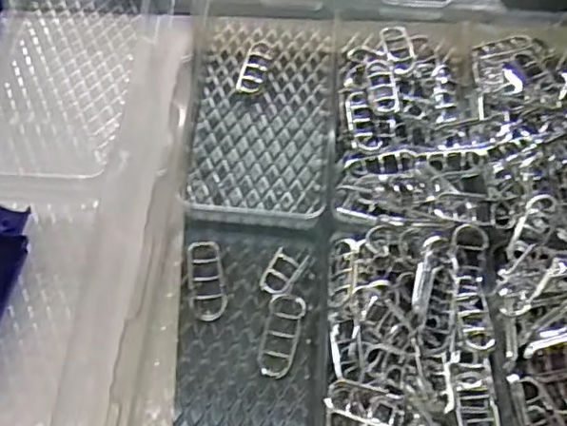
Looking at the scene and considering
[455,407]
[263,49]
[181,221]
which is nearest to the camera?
[455,407]

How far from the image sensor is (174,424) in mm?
344

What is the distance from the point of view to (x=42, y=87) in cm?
45.2

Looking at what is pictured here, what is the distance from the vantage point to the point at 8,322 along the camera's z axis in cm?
37.0

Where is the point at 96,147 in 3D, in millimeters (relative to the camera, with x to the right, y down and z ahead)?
(-134, -47, 427)

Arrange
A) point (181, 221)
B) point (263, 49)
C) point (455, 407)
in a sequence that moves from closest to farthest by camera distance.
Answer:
point (455, 407) → point (181, 221) → point (263, 49)

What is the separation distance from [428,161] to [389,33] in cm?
13.1

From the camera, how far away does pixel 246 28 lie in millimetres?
497

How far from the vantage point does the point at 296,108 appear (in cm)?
46.0

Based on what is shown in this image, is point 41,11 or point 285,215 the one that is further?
point 41,11

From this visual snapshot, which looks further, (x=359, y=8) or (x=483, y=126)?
(x=359, y=8)

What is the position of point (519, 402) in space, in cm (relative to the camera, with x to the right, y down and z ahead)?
(13.5, 10.8, 33.9)

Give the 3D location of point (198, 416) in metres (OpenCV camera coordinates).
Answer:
(-0.050, 0.119, 0.348)

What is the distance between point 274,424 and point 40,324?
157 millimetres

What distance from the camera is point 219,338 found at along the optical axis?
369 millimetres

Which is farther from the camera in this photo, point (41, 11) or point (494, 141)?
point (41, 11)

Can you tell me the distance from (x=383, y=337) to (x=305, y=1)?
289mm

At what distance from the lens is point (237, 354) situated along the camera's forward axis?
1.204 feet

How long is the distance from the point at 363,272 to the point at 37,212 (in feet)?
0.730

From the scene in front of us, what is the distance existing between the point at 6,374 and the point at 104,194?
0.409 ft

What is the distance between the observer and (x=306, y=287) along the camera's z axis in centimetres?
39.0

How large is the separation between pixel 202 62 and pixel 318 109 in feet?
0.332

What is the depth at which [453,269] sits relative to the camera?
373 mm
